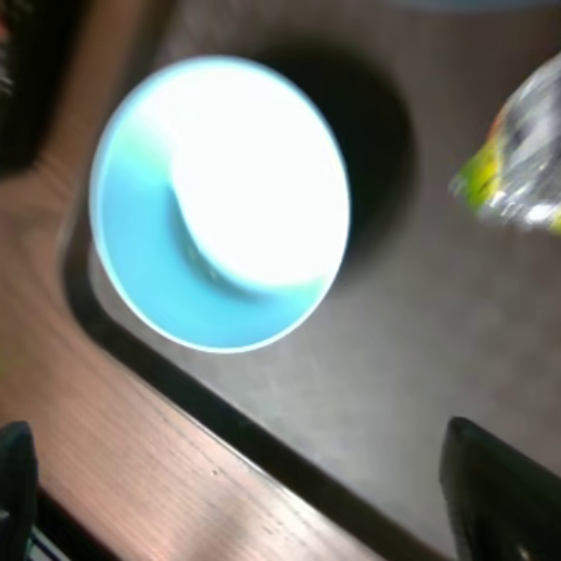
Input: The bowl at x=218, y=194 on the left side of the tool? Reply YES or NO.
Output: YES
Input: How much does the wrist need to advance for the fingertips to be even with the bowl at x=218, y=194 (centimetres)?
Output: 17.5 centimetres
